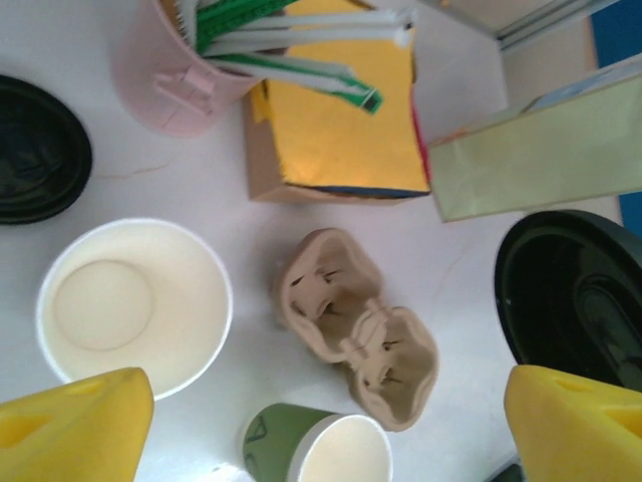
Input: With respect to the gripper, is the lidless cup located on the left or on the right?
Output: left
Input: Relative to where the hand is now, is the loose black lid left or right?
Output: left
Input: Please tell me how far I should go up or down in the gripper's frame to center on the loose black lid. Measure in millimetres.
Output: up by 14 mm
Input: By how much should the gripper move forward to bring its tips level with the lidless cup? Measure in millimetres.
Output: 163 mm
